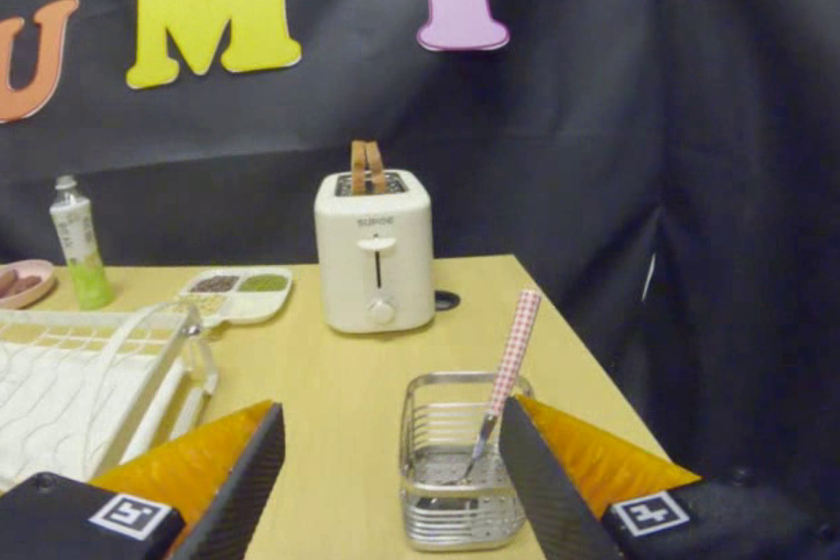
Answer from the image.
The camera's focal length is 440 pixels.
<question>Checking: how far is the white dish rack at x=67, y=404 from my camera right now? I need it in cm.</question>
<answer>~30.6 centimeters</answer>
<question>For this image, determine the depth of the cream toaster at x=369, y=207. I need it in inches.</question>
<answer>~16.8 inches</answer>
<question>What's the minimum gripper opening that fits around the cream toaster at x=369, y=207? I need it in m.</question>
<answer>~0.115 meters</answer>
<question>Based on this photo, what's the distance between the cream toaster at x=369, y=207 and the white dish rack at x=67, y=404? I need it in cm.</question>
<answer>~39.1 centimeters</answer>
